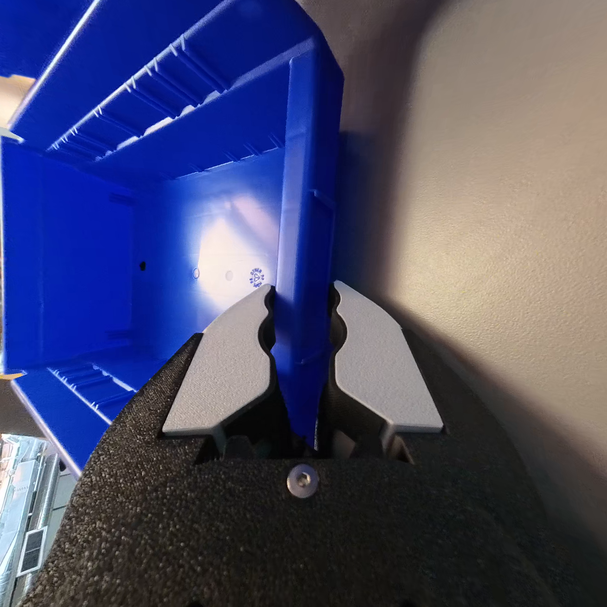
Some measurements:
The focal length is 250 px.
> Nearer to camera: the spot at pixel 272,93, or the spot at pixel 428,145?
The spot at pixel 428,145
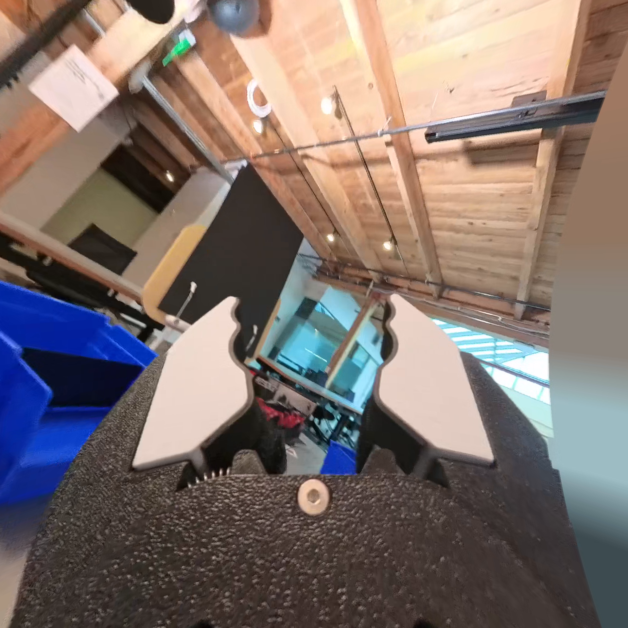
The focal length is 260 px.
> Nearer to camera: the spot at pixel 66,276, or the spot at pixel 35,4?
The spot at pixel 66,276
